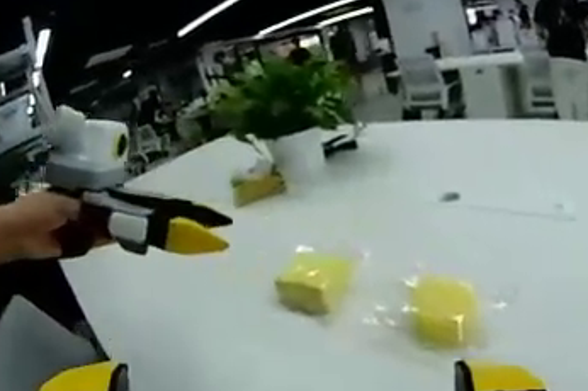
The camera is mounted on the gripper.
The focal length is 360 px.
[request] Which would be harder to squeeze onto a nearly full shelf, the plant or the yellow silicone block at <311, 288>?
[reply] The plant.
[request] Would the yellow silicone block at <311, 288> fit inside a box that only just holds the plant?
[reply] Yes.
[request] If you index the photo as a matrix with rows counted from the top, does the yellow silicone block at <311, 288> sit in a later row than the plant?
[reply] Yes.
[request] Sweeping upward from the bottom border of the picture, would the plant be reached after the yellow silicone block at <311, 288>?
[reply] Yes.
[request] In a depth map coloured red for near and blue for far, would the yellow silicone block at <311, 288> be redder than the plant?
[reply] Yes.
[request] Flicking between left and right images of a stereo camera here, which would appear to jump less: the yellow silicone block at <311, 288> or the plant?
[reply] The plant.
